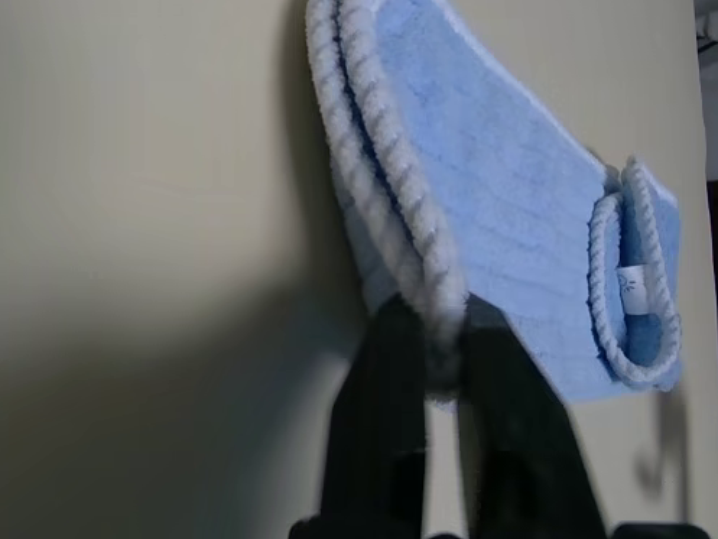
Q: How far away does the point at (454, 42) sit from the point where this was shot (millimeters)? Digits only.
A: 150
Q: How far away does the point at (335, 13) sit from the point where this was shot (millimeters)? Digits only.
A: 119
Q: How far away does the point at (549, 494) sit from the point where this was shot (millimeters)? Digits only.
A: 71
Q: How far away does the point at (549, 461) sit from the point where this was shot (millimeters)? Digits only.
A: 75
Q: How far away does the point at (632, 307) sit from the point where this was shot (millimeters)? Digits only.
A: 258
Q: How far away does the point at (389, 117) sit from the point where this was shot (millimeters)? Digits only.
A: 110
